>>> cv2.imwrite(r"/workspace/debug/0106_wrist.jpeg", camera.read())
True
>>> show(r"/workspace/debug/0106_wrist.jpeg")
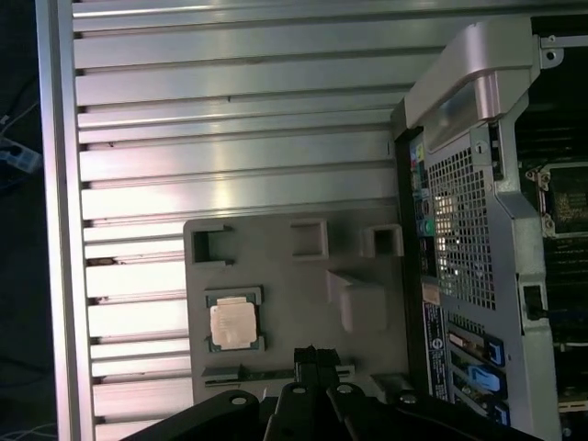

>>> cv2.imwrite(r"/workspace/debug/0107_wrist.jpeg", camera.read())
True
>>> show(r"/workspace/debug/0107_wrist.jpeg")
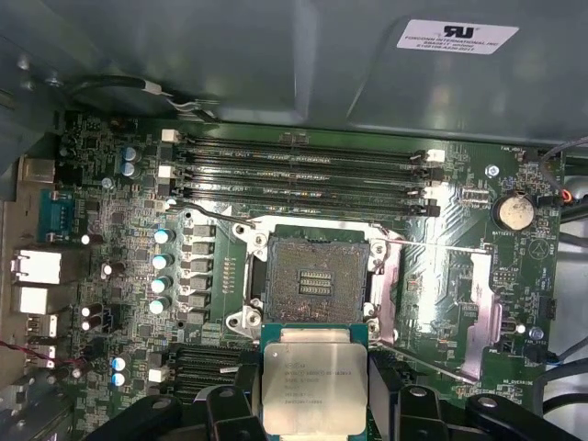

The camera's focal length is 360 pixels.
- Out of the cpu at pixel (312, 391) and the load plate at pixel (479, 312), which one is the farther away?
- The load plate.
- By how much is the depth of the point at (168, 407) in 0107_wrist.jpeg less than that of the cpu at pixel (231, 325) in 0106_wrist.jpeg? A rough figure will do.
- 251 mm.
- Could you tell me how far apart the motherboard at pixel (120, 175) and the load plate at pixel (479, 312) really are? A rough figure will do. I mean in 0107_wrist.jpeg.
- Roughly 232 mm.
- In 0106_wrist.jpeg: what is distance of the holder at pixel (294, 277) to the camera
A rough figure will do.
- Roughly 366 mm.
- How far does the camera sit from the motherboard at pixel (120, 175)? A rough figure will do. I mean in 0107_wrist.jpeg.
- Roughly 220 mm.
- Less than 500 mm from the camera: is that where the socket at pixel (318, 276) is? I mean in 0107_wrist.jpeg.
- Yes.
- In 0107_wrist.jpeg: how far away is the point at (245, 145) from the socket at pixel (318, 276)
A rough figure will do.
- Roughly 89 mm.
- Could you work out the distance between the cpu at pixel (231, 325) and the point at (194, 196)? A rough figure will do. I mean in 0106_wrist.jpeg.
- Roughly 135 mm.
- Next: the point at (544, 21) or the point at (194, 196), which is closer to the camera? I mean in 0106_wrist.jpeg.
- The point at (544, 21).
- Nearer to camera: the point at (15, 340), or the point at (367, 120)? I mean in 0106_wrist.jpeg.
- The point at (367, 120).
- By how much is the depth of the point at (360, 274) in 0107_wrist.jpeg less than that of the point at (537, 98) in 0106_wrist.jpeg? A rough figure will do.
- 123 mm.
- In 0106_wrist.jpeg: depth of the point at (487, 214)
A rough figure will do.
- Roughly 233 mm.
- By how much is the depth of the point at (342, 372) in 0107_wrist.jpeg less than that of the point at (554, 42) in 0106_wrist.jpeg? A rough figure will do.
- 71 mm.
